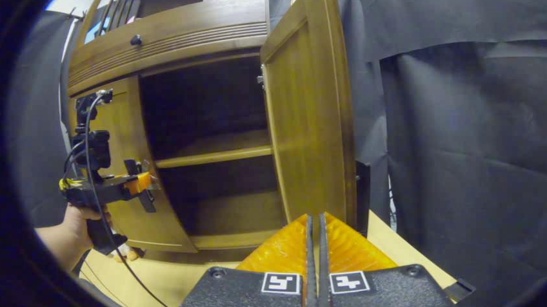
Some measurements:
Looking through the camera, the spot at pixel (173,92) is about 23.7 inches away.
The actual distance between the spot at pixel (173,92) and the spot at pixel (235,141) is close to 12.5 inches.
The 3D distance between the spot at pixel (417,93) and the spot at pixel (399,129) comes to 10.8 inches.
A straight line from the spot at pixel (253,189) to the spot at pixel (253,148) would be 16.5 inches long.
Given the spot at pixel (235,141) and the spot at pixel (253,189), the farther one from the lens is the spot at pixel (253,189).
